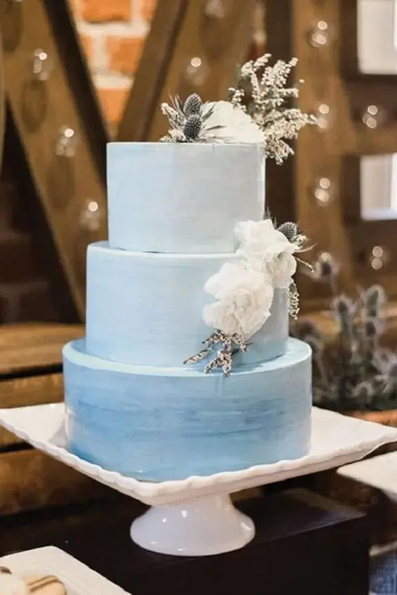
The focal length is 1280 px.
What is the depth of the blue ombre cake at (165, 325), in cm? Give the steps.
Endpoints: (186, 142), (186, 478)
Real size: about 32.3 cm
Size in pixels = 478 - 142 = 336 px
Depth = focal length * real size / size in pixels = 1280 * 32.3 / 336 = 123.0 cm
